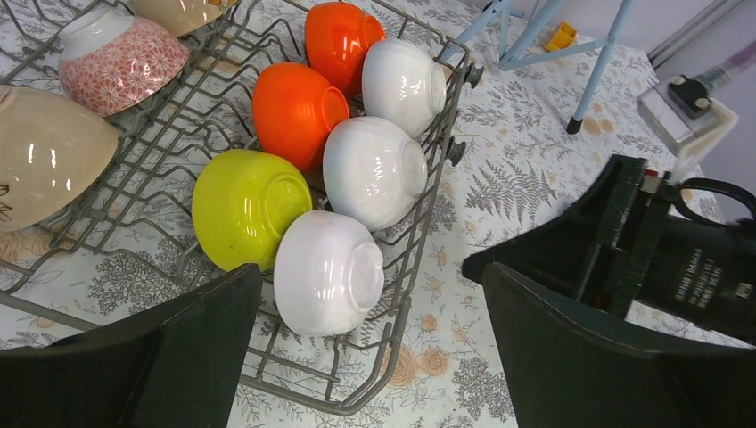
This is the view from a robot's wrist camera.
<question>Before the grasp: does the lime-yellow bowl at (253, 198) fit within a 4 centimeters grip aperture?</question>
<answer>no</answer>
<question>Is the lime-yellow bowl at (253, 198) farther from the camera than the orange bowl at (342, 30), or is it the other way around?</question>
<answer>the orange bowl</answer>
<question>Taking depth into account, what's the distance between the white bowl at (373, 158) and the orange bowl at (342, 30)?</question>
<answer>16.7 centimeters</answer>
